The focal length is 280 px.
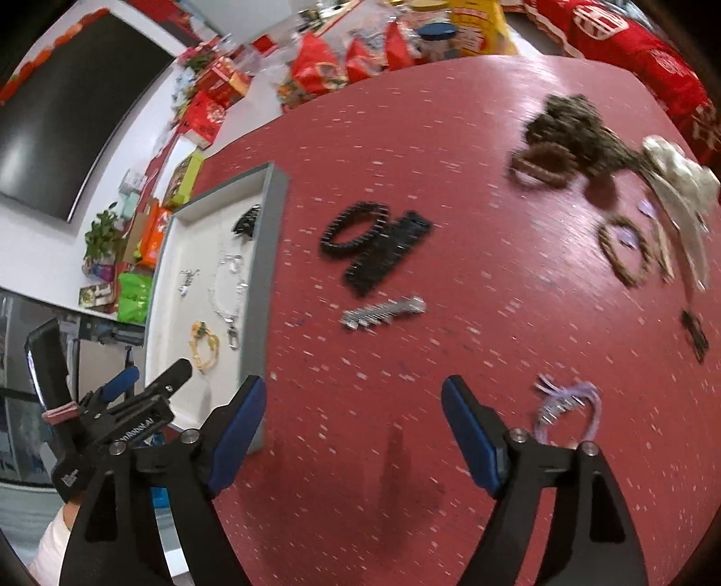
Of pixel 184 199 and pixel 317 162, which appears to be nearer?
pixel 317 162

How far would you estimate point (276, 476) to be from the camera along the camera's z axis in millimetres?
215

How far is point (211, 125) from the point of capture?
5.232ft

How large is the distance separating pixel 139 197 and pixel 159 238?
514 mm

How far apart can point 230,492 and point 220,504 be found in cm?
3.4

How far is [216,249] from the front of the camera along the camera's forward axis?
0.31 m

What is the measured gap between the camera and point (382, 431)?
0.616ft

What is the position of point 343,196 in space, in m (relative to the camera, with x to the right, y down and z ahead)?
(-0.009, -0.106, 0.250)

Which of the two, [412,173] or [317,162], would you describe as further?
[317,162]

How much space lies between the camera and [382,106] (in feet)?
0.86

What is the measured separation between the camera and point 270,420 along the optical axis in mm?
230

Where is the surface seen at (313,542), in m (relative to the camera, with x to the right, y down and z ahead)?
(-0.036, 0.215, 0.184)

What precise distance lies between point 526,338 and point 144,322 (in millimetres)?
1602

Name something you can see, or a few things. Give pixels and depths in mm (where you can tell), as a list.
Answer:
- red tabletop (450, 135): 217 mm
- silver hair clip (383, 311): 201 mm
- lilac hair tie (568, 405)

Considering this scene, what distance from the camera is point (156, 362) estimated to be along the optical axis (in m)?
0.31

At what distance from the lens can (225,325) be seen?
0.897 feet

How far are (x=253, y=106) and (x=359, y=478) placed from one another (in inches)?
87.62
